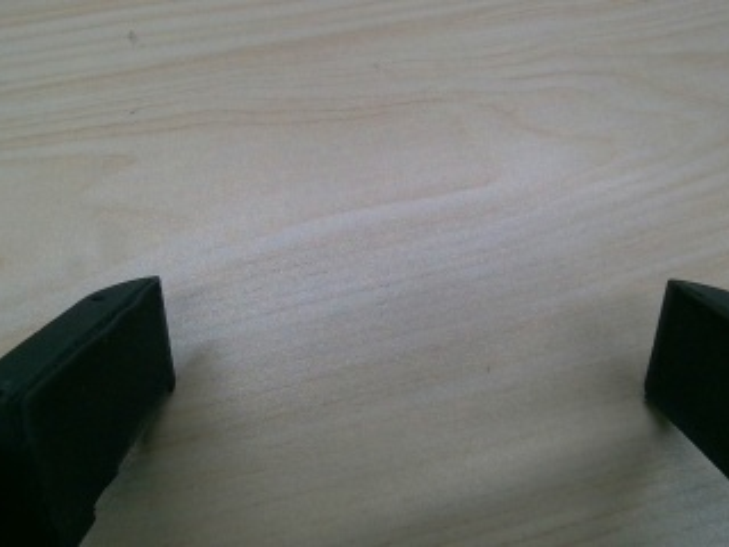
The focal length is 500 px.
lens-to-pixel 51,249 distance: 0.114 metres.
Euclidean distance pixel 30,256 to pixel 370,71: 0.097 metres.
distance pixel 231,420 to pixel 51,249: 0.060 metres.
